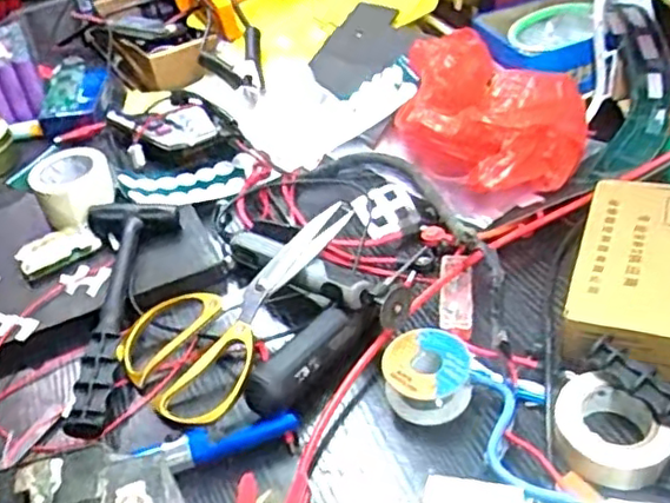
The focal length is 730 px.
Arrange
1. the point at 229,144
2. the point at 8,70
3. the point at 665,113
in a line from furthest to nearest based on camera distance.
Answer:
the point at 8,70 > the point at 229,144 > the point at 665,113

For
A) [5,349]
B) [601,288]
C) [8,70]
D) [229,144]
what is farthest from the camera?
[8,70]

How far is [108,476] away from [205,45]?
0.534m

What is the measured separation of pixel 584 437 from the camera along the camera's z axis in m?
0.410

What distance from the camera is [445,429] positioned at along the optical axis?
1.485 ft

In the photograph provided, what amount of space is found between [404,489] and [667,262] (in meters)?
0.224

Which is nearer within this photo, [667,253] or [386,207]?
[667,253]

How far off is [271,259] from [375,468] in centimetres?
16.7

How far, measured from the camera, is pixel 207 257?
570 millimetres

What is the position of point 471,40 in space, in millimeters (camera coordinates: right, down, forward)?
(118, -182, 625)

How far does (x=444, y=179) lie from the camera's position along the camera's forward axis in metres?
0.599

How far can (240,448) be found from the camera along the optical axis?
0.435 meters

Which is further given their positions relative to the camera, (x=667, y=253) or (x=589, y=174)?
(x=589, y=174)

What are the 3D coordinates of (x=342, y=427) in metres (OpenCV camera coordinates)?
(0.004, 0.110, 0.456)

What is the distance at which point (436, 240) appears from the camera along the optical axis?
555 millimetres

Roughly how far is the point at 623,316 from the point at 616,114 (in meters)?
0.277

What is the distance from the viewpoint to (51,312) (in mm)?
531

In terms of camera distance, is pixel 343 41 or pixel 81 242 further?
pixel 343 41

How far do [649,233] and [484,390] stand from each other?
0.160m

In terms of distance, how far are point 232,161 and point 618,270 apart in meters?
0.338

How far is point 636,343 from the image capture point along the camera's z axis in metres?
0.434

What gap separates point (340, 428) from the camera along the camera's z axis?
0.455 meters

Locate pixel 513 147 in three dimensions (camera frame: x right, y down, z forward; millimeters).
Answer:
(135, -78, 546)
